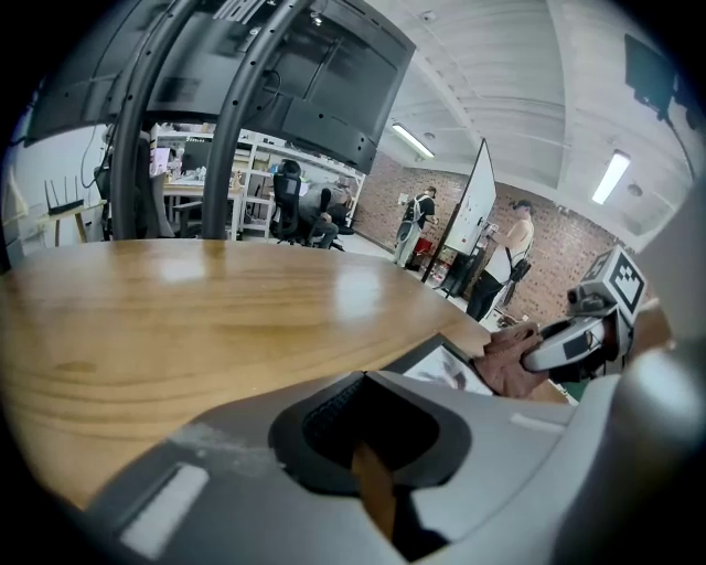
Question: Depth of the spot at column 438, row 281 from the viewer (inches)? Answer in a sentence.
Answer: Looking through the camera, the spot at column 438, row 281 is about 125.6 in away.

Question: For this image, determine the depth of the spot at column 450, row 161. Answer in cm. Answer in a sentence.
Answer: The spot at column 450, row 161 lies at roughly 285.9 cm from the camera.

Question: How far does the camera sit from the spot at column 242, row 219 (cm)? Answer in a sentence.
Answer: The camera is separated from the spot at column 242, row 219 by 225.0 cm.

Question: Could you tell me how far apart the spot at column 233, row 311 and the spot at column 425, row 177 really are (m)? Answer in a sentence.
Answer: Measured in 3D, the distance from the spot at column 233, row 311 to the spot at column 425, row 177 is 4.616 m.

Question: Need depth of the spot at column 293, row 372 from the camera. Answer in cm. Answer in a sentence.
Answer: The camera sees the spot at column 293, row 372 at a depth of 11.3 cm.

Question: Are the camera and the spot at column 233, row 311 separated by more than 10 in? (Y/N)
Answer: N

